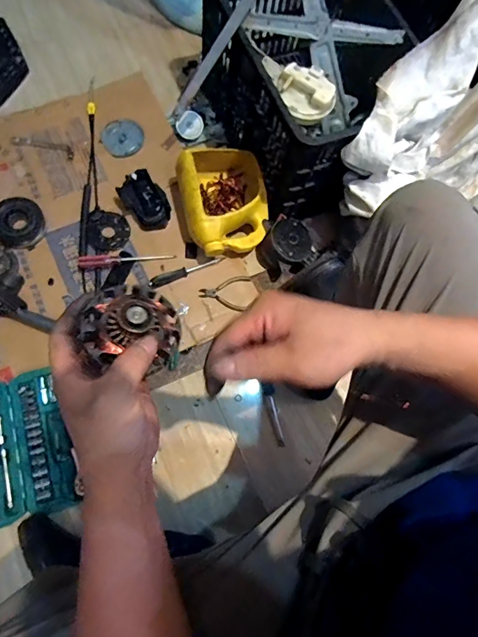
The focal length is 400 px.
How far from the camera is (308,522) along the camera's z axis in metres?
0.417

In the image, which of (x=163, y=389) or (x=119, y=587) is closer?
(x=119, y=587)

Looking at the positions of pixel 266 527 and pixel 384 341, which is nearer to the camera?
pixel 384 341

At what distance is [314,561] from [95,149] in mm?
958

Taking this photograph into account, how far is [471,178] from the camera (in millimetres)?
1024

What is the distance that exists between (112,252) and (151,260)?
3.27 inches

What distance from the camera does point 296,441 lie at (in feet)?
2.655

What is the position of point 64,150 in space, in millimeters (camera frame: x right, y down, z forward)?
(-411, -396, 946)

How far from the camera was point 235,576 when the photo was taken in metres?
0.381

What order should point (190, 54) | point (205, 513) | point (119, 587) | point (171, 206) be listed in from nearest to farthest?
point (119, 587), point (205, 513), point (171, 206), point (190, 54)

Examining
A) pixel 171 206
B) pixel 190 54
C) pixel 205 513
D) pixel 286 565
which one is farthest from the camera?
pixel 190 54

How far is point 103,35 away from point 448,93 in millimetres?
904

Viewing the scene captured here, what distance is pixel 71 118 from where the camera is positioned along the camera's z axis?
98.4 centimetres

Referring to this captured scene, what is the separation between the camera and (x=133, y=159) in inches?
37.36

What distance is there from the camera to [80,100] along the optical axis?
3.337 ft

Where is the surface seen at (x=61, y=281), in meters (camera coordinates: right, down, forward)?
(-0.378, -0.080, 0.857)

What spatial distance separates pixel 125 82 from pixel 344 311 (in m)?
0.985

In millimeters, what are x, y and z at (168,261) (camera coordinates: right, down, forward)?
(-155, -124, 876)

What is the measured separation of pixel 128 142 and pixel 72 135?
0.443ft

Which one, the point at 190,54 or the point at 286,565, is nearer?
the point at 286,565

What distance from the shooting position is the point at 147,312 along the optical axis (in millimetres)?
313

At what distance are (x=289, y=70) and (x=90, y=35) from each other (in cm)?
67.8

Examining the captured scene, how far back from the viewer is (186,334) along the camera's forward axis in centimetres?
83.2
